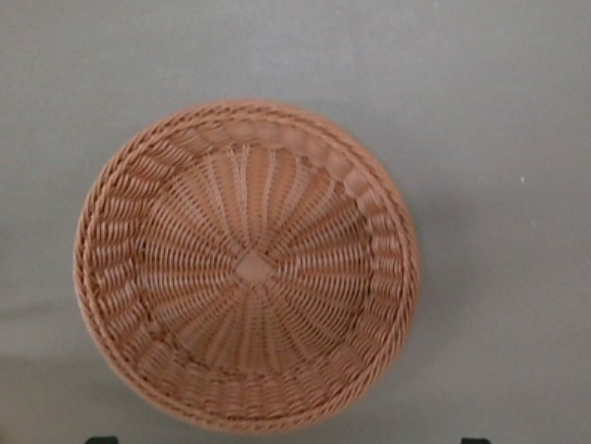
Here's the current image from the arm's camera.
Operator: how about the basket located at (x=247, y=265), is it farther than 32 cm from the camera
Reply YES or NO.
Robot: YES.
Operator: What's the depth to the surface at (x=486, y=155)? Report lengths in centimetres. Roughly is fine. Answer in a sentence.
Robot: Measured from the camera, the surface at (x=486, y=155) is 52 cm away.
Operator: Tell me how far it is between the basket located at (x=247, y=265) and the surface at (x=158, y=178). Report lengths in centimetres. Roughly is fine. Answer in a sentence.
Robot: The basket located at (x=247, y=265) and the surface at (x=158, y=178) sit about 11 cm from each other.
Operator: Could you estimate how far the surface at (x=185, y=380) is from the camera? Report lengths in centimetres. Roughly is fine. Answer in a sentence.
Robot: The estimated depth of the surface at (x=185, y=380) from the camera is 54 cm.
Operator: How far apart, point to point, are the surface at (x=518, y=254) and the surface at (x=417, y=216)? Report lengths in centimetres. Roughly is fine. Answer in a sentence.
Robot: The distance separating the surface at (x=518, y=254) and the surface at (x=417, y=216) is roughly 11 cm.
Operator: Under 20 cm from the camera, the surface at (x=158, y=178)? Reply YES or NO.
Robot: NO.
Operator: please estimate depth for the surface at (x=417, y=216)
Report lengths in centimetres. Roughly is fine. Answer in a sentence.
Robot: In camera coordinates, the surface at (x=417, y=216) has a depth of 53 cm.
